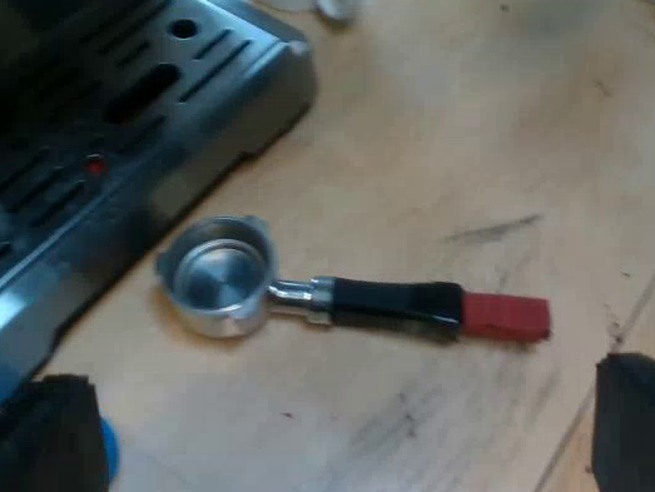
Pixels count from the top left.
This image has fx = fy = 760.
Give me the depth of the espresso machine at column 108, row 145.
(A) 5.0cm
(B) 10.1cm
(C) 20.5cm
(D) 41.4cm
(D)
how far is the spot at column 515, row 487 from the espresso machine at column 108, row 145 in real life
(A) 27.6cm
(B) 4.6cm
(C) 8.4cm
(D) 15.2cm
(A)
depth of the black grip at column 393, row 302
(A) 40.6cm
(B) 20.2cm
(A)
